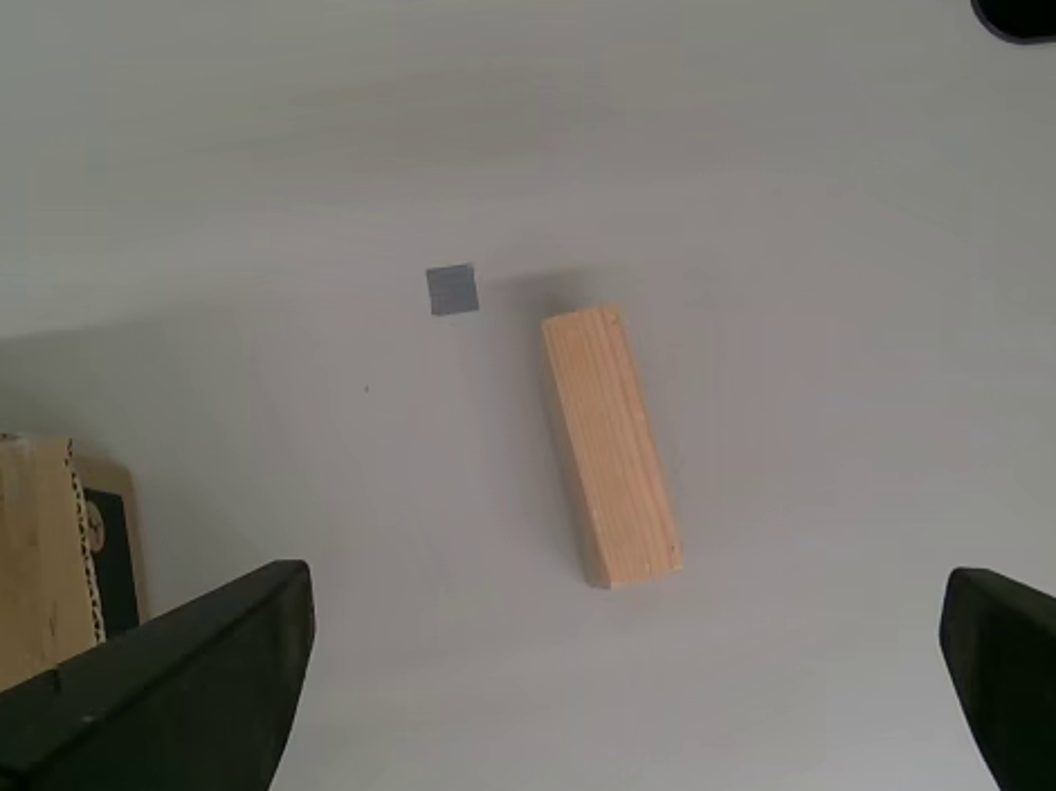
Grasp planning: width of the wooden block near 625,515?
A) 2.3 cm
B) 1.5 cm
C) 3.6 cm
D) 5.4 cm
C)

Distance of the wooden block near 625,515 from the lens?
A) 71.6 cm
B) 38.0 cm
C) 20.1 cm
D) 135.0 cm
B)

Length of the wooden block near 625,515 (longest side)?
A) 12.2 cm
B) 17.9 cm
A)

